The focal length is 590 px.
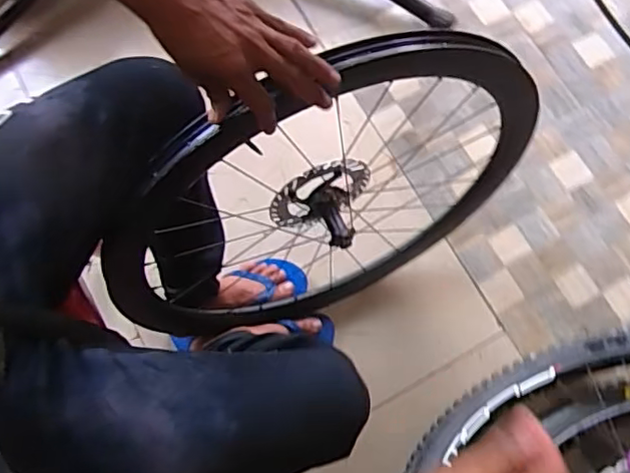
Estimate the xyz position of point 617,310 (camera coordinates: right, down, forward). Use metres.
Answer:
(0.561, 0.136, 1.099)

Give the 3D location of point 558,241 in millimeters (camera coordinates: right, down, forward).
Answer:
(471, 9, 1147)

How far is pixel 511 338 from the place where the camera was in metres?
1.08

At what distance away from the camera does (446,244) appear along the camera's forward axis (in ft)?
3.69

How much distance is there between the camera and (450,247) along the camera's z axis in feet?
3.68

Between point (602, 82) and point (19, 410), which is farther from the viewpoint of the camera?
point (602, 82)

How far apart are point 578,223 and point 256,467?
2.816 feet

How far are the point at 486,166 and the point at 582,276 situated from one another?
386 millimetres

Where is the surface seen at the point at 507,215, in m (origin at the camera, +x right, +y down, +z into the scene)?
(0.375, -0.040, 1.158)

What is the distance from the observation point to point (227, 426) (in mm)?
546

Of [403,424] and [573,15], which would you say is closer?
[403,424]

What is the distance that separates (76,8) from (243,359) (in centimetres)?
101.2

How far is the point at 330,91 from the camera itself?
1.824ft

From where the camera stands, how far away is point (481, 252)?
44.71 inches

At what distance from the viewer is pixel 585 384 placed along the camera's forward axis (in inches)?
40.62

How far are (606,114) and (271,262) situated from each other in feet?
2.43

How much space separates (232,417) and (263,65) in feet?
1.05

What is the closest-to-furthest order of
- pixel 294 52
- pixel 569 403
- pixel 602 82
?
1. pixel 294 52
2. pixel 569 403
3. pixel 602 82

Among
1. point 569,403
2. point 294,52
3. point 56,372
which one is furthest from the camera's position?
point 569,403

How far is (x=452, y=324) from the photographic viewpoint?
110.7 centimetres

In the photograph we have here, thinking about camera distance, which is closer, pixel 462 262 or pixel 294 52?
pixel 294 52

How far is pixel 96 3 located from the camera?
1.27 m

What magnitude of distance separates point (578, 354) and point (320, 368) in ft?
2.05
